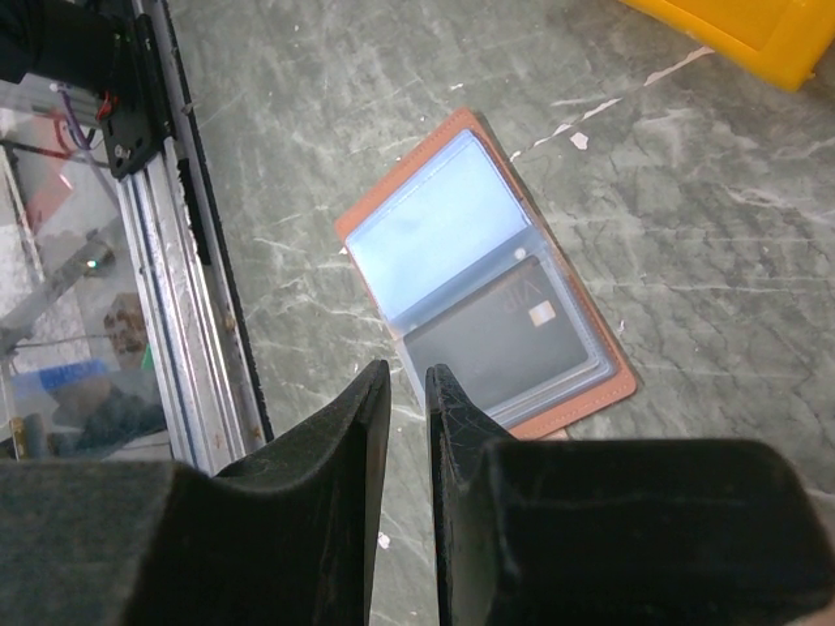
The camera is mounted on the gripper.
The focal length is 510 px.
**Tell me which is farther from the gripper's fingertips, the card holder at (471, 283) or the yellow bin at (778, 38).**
The yellow bin.

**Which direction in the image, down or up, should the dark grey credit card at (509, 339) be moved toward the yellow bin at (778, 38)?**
Up.

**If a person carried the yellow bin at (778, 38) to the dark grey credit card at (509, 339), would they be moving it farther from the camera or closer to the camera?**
Farther.

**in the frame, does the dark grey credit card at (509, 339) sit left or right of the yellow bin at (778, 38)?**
Left.

